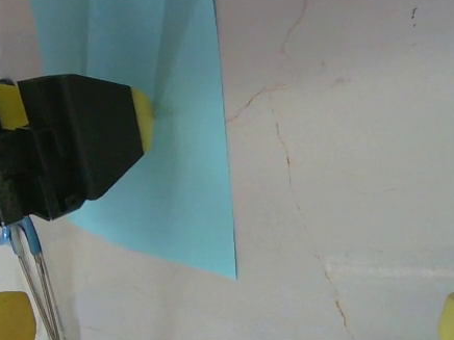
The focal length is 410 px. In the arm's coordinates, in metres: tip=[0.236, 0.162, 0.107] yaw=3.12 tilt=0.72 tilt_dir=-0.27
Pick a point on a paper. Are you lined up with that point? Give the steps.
Paper: pixel (125, 10)
Where the gripper would land if lowered vertically: (393, 198)
Error right in the picture ≈ -0.169 m
Error up in the picture ≈ 0.077 m
Picture right, in the arm's axes = (cos(yaw), sin(yaw)) = (cos(3.12), sin(3.12)) = (-1.000, 0.022)
Picture up, in the arm's axes = (-sin(yaw), cos(yaw)) = (-0.022, -1.000)
Move = error right × picture right + error up × picture up = -0.169 × (-1.000, 0.022) + 0.077 × (-0.022, -1.000) = (0.167, -0.081) m
Target = tip + move = (0.236, 0.162) + (0.167, -0.081) = (0.403, 0.081) m
Length of the move = √(0.167² + (-0.081)²) = 0.186 m
Lined up (within 0.02 m)? 0.186 ≥ 0.02, so no
